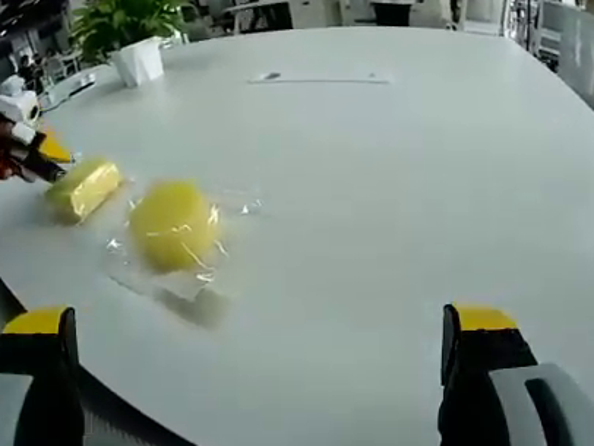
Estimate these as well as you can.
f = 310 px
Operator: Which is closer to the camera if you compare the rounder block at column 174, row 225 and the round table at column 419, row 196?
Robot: The rounder block
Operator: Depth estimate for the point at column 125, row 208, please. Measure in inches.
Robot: 12.8 in
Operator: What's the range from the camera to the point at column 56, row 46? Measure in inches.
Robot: 151.1 in
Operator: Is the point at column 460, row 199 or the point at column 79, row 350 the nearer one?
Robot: The point at column 79, row 350
